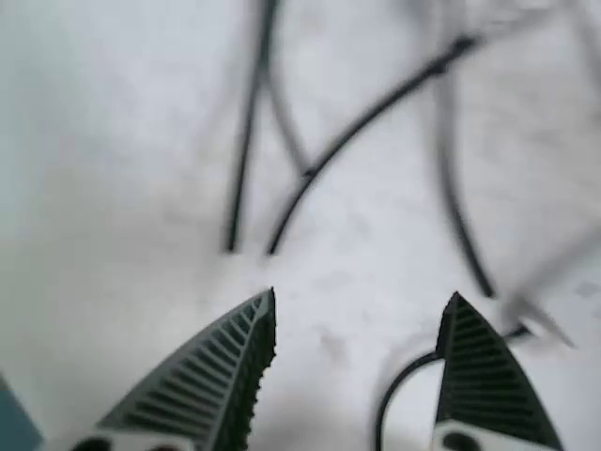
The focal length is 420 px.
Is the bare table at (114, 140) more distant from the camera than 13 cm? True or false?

True

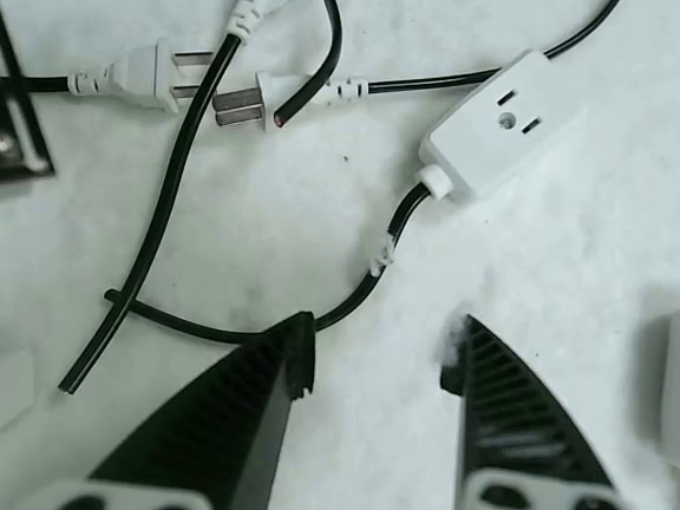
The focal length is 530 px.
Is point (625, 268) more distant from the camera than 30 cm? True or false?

False

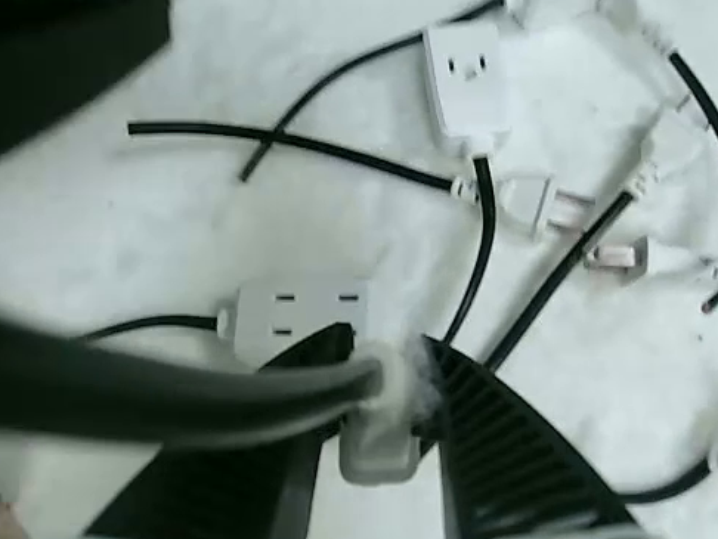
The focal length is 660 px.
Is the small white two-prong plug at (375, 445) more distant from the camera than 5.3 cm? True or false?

True

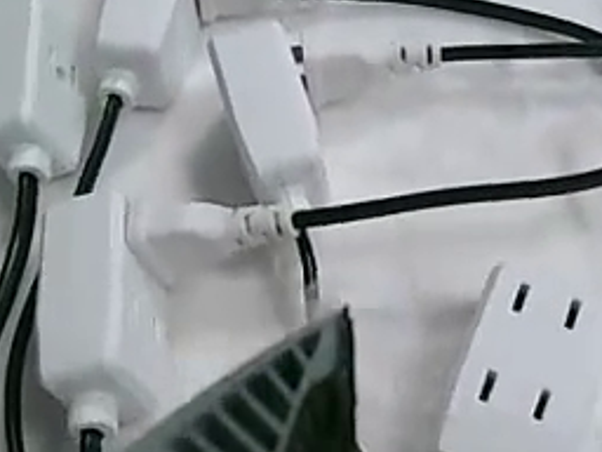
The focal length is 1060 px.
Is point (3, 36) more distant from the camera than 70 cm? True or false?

False

